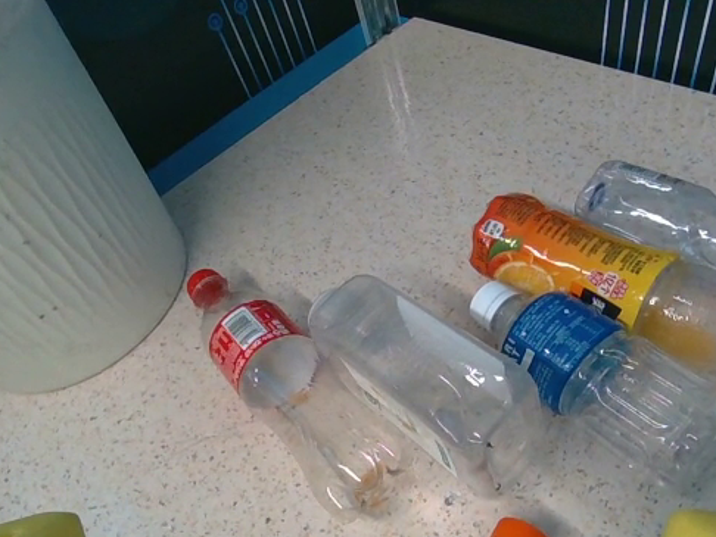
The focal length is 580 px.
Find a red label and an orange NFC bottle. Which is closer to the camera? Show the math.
Red label: pixel (254, 324), depth ≈ 38.4 cm
Orange NFC bottle: pixel (676, 302), depth ≈ 32.5 cm
Depths: 32.5 < 38.4
Closer: orange NFC bottle
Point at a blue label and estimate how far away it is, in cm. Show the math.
Location: (559, 328)
Opposite edges: (520, 317), (580, 362)
Size in pixels = √((580 - 520)² + (362 - 317)²) = 75 px
Physical size ≈ 4.3 cm
Depth = focal length · physical size / size in pixels = 580 · 4.3 / 75 = 33.3 cm
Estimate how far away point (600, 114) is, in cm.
51.9
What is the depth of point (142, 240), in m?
0.46
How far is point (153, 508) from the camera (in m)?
0.39
